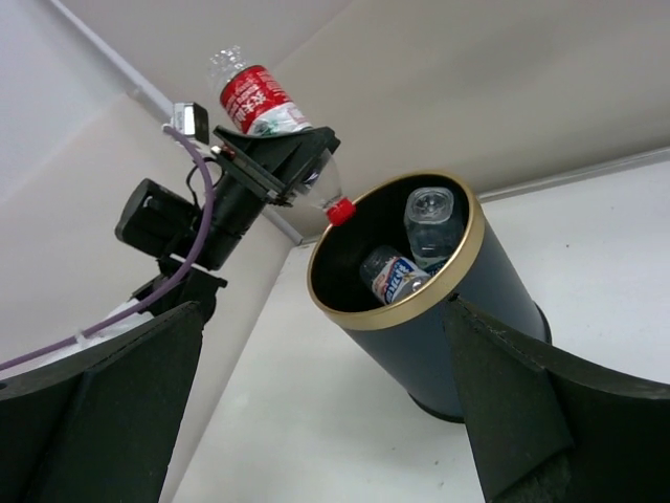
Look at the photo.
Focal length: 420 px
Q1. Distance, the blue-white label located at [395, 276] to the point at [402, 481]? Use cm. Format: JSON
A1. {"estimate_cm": 28.6}

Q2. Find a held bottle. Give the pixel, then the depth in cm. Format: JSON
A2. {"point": [258, 100], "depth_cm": 43.6}

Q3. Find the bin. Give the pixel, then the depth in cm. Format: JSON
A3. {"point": [488, 281], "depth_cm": 42.0}

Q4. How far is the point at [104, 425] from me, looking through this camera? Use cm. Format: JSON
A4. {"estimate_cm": 8.7}

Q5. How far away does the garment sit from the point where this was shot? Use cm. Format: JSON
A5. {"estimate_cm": null}

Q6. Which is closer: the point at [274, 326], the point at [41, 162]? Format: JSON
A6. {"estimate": "point at [41, 162]"}

